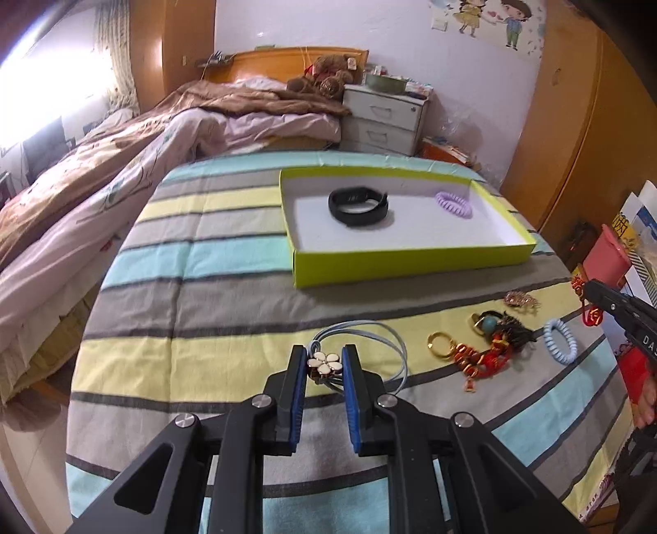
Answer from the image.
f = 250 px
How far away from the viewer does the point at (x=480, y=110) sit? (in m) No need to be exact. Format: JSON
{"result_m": 1.03}
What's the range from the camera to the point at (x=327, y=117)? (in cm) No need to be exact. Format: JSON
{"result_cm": 97}
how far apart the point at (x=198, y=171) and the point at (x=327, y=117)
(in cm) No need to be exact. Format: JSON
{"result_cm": 90}
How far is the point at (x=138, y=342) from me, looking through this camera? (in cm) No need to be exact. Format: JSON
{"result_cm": 14}
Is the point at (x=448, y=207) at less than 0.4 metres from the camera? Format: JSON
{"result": true}
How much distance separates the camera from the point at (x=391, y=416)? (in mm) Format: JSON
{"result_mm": 68}
